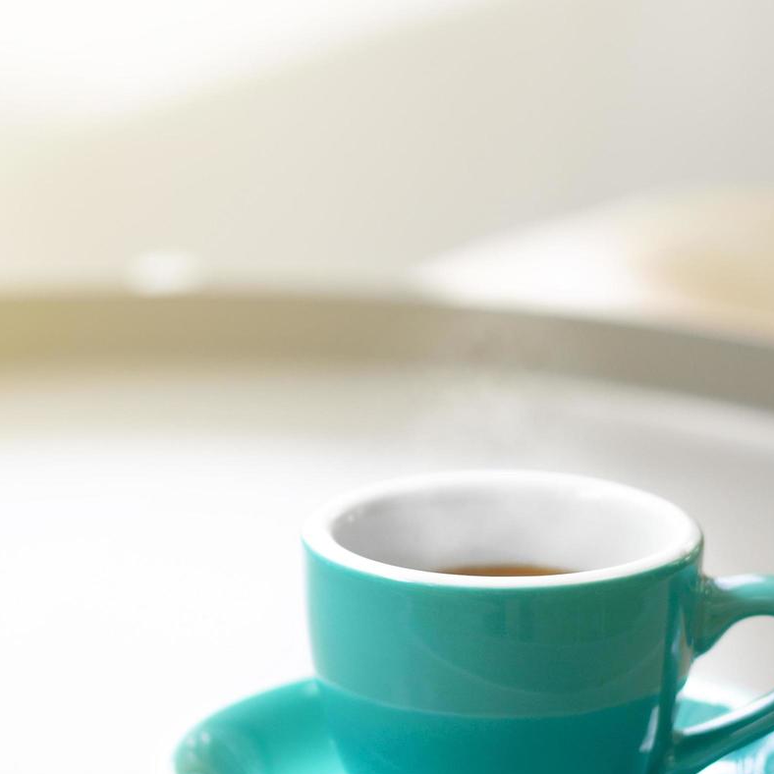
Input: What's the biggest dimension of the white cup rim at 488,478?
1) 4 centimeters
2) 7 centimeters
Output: 2) 7 centimeters
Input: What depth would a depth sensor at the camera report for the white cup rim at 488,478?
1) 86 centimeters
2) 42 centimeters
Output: 2) 42 centimeters
